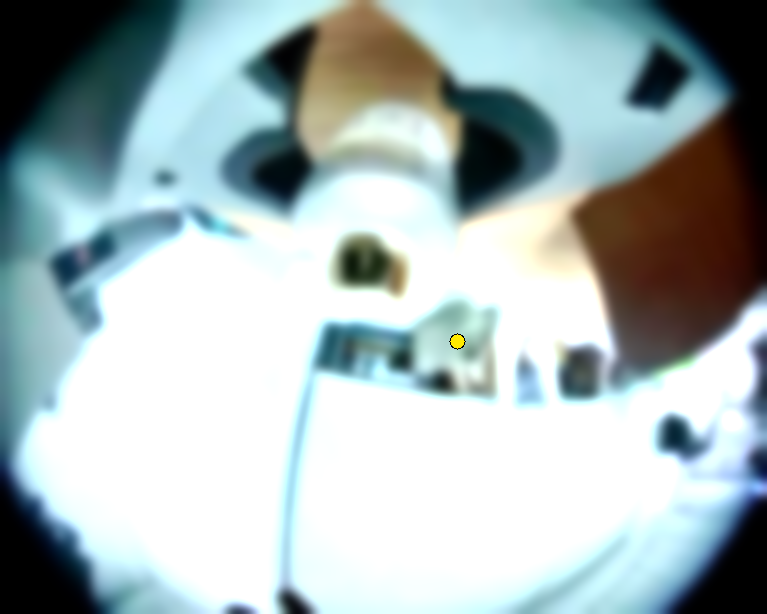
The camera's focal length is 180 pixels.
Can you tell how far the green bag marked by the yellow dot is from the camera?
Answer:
16.3 inches
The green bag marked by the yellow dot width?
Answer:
6.9 inches
